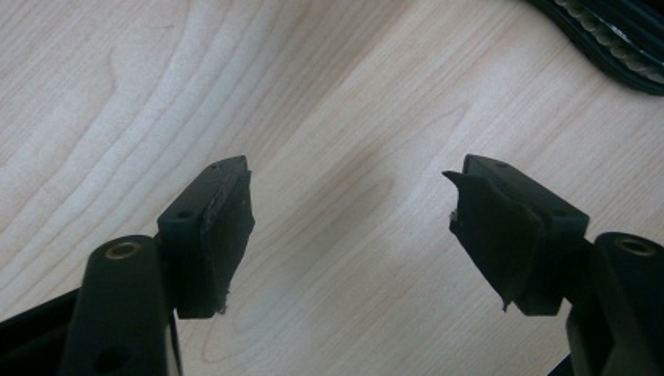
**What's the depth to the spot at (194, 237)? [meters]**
0.072m

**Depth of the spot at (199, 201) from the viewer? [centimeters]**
8.0cm

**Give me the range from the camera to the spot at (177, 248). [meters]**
0.073m

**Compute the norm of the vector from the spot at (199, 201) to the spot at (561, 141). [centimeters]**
16.4cm

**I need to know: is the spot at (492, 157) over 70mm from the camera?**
yes

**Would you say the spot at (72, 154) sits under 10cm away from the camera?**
no

